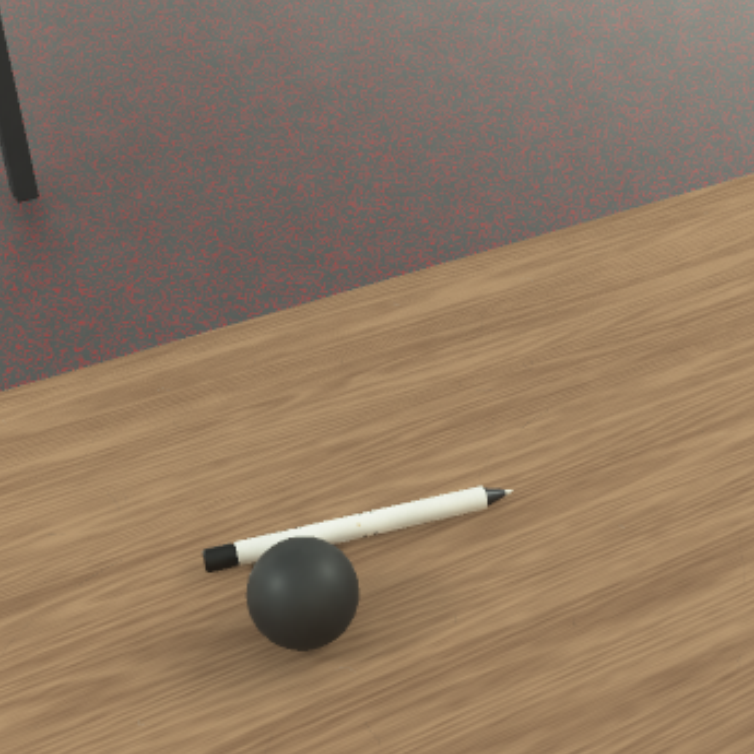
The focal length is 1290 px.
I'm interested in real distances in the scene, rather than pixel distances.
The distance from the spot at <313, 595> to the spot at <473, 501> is 10.6cm.
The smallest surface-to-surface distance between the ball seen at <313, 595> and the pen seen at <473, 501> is 2.5cm.
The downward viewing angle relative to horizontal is 34 deg.
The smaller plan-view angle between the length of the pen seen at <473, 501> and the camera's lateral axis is 16 deg.
